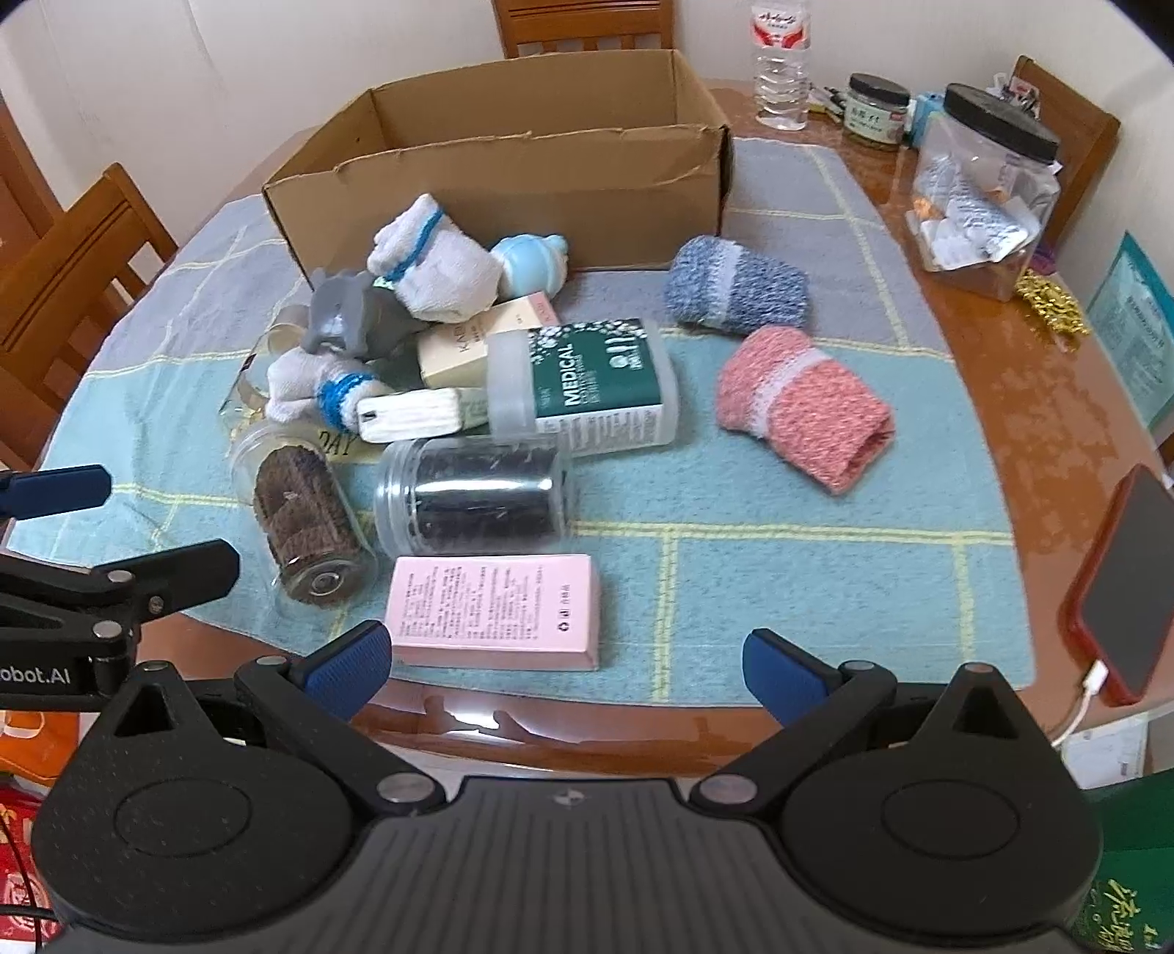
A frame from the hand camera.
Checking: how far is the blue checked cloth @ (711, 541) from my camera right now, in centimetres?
Its depth is about 22.7 cm.
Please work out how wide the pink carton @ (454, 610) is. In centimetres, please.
4.2 cm wide.
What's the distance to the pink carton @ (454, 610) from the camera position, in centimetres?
Looks like 19.3 cm.
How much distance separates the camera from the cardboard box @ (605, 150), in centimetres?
It's roughly 24.8 cm from the lens.
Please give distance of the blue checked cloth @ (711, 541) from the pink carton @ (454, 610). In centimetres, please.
It's about 11.0 cm.
